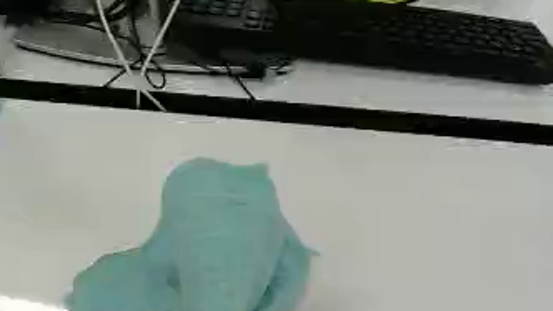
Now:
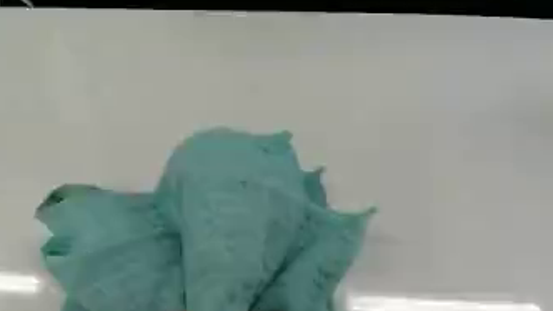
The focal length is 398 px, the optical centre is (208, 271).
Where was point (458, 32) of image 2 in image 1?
[520, 158]
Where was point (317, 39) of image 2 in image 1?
[400, 156]
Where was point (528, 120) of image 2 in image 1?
out of view
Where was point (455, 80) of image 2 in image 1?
[518, 200]
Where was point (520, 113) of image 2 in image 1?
out of view
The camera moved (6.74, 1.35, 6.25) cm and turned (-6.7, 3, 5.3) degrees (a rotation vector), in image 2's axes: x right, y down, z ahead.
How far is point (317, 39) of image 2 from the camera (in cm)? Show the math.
Same point in image 1: (400, 156)
Lens distortion: small
With the camera's turn undone = (400, 156) rotated by (6.7, -3, -5.3) degrees = (369, 90)
Disparity in x = 369 - 317 = 52 px
Pixels from centre = 369 - 208 = 161 px
Depth = (focal length × move right - pixels from centre × move ahead) / disparity = (398 × 6.74 - 161 × 6.25) / 52 = (2682.52 - 1006.25) / 52 = 1676.27 / 52 = 32.2 cm
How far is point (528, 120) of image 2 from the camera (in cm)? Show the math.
Same point in image 1: out of view, so can't triangulate
Depth by eye ≈ 28.1 cm
